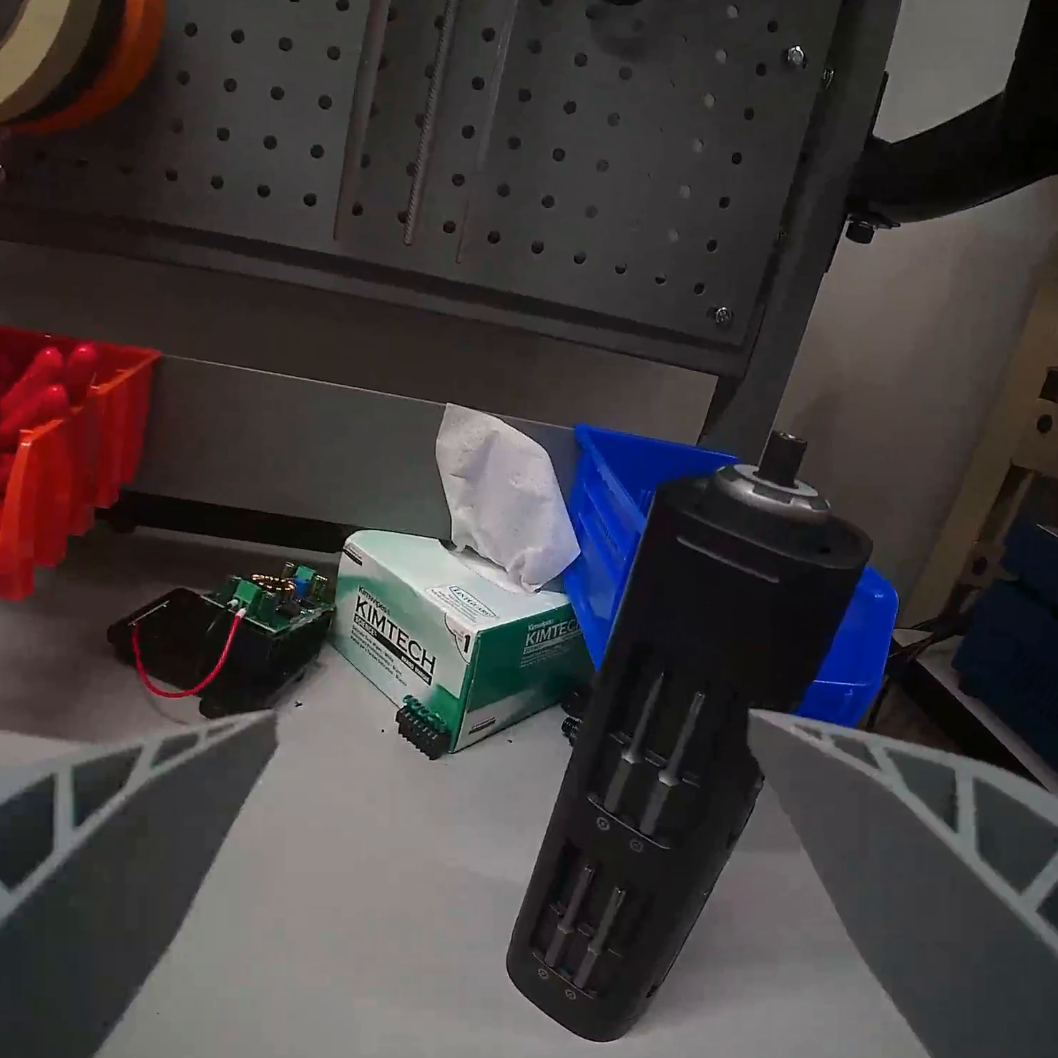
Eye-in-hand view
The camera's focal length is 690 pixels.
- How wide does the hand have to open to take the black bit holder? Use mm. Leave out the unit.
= 54
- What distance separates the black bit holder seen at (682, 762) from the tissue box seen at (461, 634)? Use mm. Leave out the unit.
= 166
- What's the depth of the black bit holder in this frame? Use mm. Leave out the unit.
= 191
